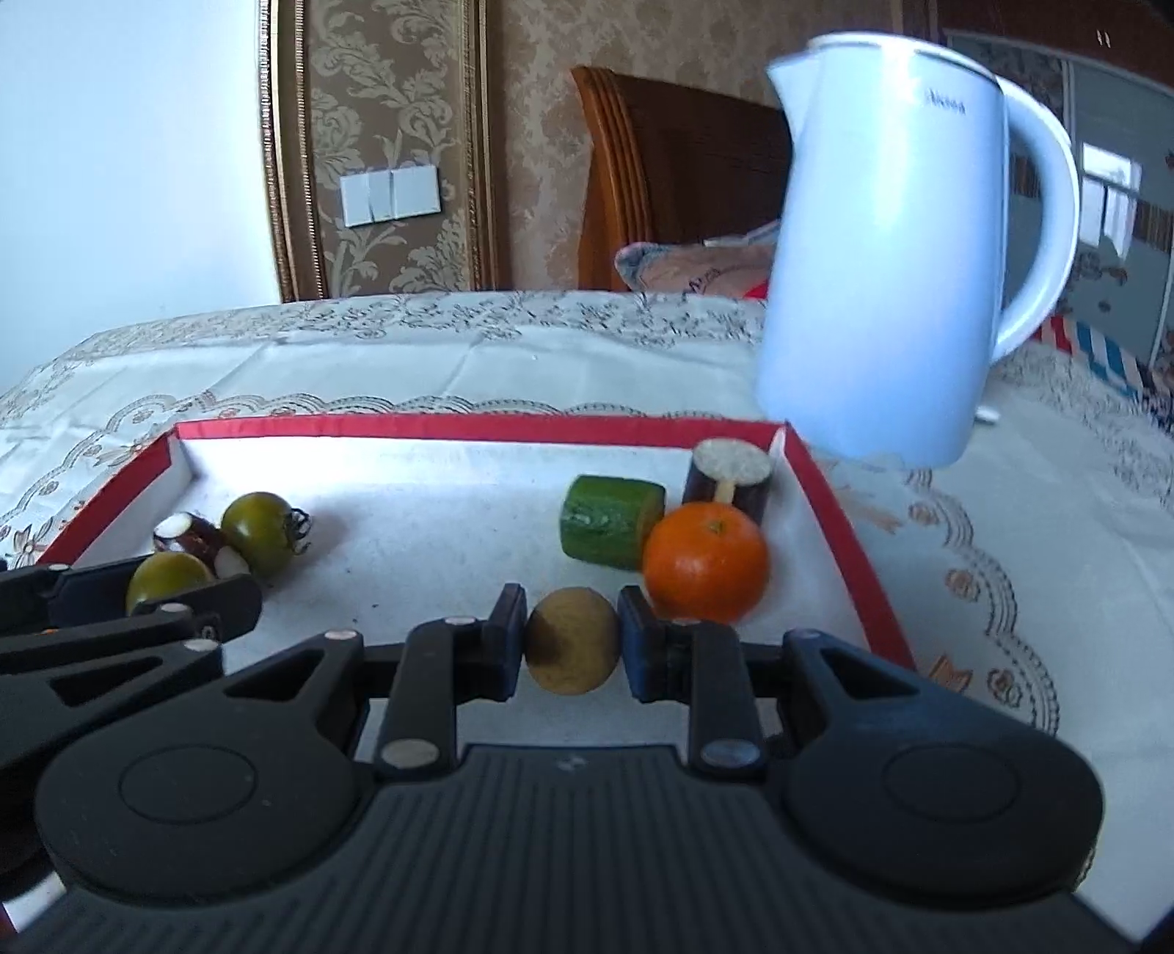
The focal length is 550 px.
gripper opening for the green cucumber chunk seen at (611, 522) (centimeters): 3
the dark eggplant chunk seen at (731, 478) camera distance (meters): 0.20
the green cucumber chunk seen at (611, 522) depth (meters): 0.19
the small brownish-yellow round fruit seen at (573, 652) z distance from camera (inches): 5
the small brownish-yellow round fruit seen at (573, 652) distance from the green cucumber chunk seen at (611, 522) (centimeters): 7
